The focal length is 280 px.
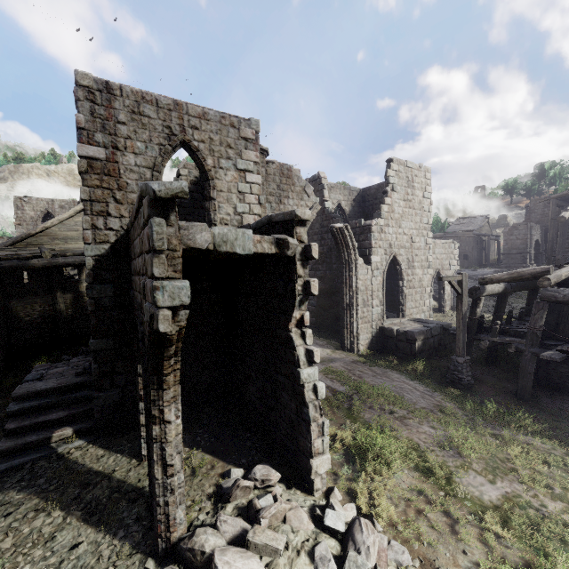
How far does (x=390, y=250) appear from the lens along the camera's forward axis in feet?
55.1

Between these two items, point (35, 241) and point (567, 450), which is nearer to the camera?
point (567, 450)

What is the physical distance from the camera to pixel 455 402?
1041 cm

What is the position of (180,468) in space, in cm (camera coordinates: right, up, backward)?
(-198, -352, -543)

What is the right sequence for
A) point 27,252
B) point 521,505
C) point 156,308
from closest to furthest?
1. point 156,308
2. point 521,505
3. point 27,252

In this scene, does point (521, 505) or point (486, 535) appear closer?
point (486, 535)

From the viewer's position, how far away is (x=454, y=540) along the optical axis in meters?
5.69

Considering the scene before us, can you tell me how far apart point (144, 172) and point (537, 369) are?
57.6 feet

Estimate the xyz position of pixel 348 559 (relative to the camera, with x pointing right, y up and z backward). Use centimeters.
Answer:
(108, -466, -482)

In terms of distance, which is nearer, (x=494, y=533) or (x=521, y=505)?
(x=494, y=533)

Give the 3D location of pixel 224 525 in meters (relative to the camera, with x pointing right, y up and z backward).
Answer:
(-1.12, -4.51, -5.32)

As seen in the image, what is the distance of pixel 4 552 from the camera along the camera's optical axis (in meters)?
5.62

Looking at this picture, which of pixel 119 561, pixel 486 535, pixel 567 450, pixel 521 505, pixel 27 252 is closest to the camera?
pixel 119 561

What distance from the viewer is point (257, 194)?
1140cm

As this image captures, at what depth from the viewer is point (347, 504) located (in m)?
6.08

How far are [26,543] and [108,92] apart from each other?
11.5 metres

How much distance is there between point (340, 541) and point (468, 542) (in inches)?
103

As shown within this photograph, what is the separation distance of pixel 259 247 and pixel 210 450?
19.9 ft

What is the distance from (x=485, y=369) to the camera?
1385cm

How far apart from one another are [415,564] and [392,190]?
16139mm

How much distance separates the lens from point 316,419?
6633 mm

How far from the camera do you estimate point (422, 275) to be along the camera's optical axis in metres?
18.6

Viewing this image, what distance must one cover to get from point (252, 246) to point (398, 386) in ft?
31.5
